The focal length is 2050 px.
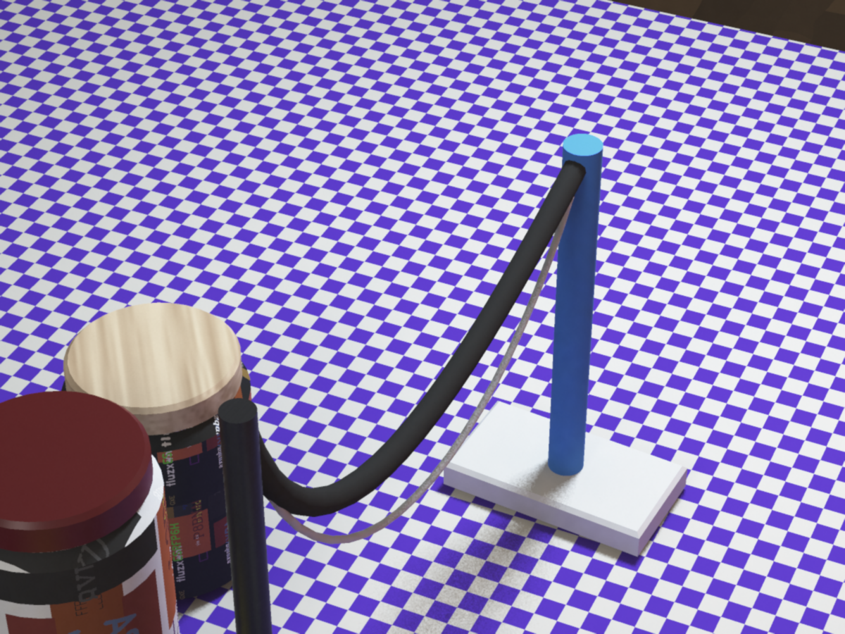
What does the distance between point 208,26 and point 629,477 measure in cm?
49.7

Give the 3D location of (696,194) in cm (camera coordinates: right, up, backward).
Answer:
(15.3, 6.9, -114.9)

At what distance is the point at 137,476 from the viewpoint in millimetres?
743

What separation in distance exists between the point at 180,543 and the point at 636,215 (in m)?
0.374

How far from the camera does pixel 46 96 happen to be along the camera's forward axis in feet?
4.043

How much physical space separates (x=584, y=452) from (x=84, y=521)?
29.9 cm

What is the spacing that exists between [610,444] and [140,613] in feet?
0.908

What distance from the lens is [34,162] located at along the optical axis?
3.857ft

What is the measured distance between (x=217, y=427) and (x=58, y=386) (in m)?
0.193

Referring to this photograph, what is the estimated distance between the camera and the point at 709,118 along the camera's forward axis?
1.211 metres

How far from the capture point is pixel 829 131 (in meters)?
1.200

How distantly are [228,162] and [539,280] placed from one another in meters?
0.375

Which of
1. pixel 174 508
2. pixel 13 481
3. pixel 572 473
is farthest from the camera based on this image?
pixel 572 473

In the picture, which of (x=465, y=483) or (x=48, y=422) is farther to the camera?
(x=465, y=483)

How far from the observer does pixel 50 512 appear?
728 mm

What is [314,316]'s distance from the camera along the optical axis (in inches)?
41.76

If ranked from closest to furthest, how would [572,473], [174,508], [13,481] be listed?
[13,481], [174,508], [572,473]

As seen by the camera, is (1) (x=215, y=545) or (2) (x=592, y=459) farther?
(2) (x=592, y=459)

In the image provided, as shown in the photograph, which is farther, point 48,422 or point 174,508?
point 174,508

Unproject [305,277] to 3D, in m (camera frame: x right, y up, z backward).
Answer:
(-0.062, 0.021, -1.087)

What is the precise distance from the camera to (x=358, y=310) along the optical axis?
1.065m

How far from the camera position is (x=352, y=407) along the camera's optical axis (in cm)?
100.3

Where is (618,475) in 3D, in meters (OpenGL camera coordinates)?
(0.090, -0.072, -0.942)
